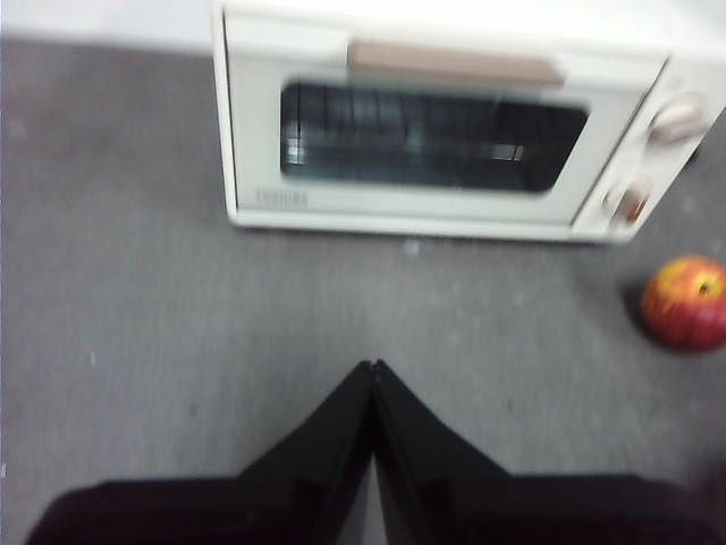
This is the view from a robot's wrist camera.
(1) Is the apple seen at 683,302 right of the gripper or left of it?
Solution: right
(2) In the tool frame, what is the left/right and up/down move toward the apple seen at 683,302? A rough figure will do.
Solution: right by 24 centimetres and down by 9 centimetres
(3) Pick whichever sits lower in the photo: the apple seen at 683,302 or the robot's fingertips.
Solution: the robot's fingertips
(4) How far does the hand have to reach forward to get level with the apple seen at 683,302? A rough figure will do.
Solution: 26 centimetres
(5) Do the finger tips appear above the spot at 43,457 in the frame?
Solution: yes
